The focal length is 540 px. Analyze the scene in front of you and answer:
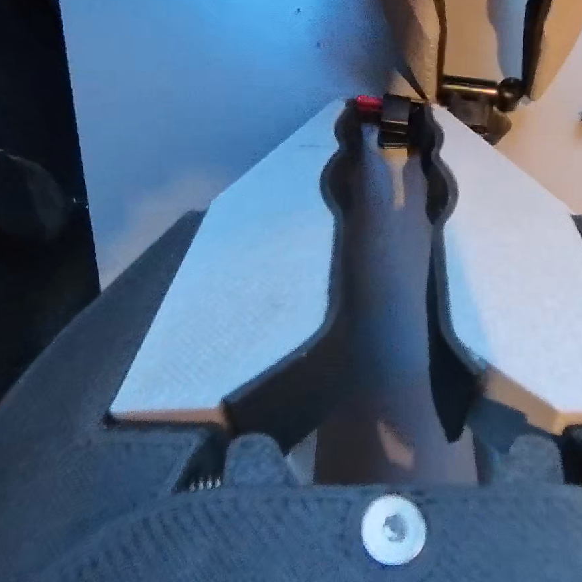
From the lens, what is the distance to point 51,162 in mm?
187

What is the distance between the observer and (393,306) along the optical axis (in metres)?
0.147

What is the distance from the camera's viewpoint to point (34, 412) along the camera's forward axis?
75 millimetres

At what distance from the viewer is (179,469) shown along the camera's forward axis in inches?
2.67

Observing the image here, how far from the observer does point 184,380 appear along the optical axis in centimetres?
7.5

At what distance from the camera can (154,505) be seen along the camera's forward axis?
6.1 centimetres

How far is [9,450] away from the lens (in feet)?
0.238

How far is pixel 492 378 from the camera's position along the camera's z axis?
0.069 meters

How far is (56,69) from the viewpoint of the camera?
208 millimetres
